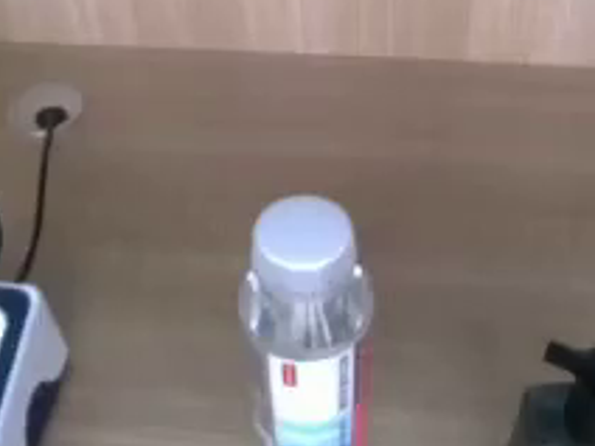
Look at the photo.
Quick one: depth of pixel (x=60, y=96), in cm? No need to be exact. 67
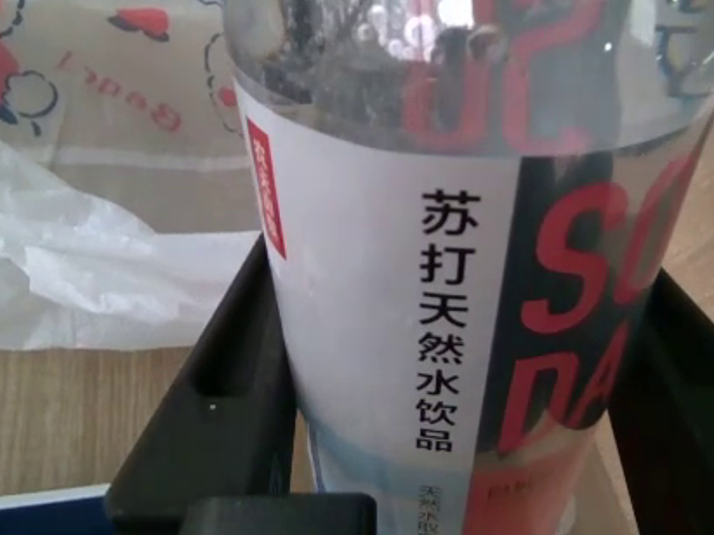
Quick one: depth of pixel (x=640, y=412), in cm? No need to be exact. 9
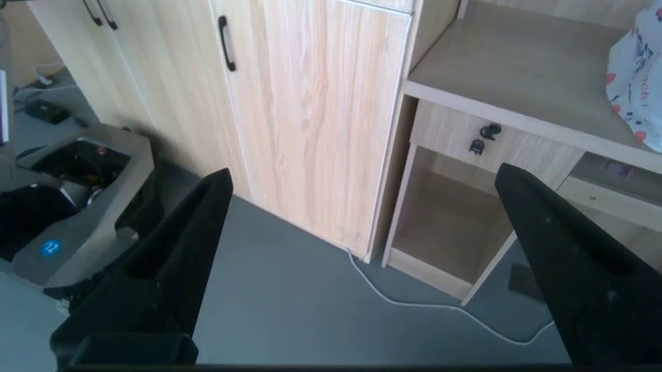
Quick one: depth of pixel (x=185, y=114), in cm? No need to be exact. 99
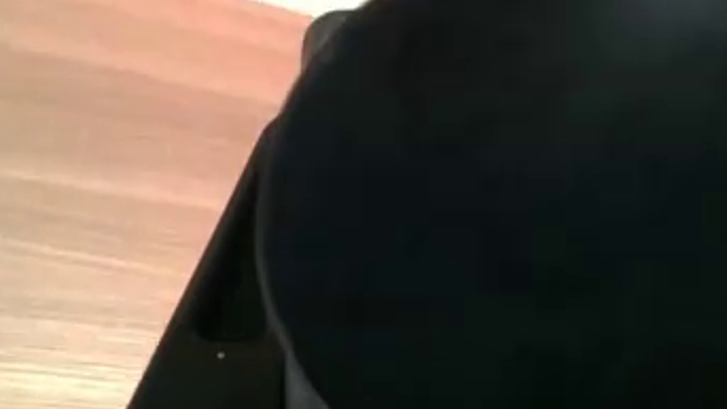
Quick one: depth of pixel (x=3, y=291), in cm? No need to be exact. 39
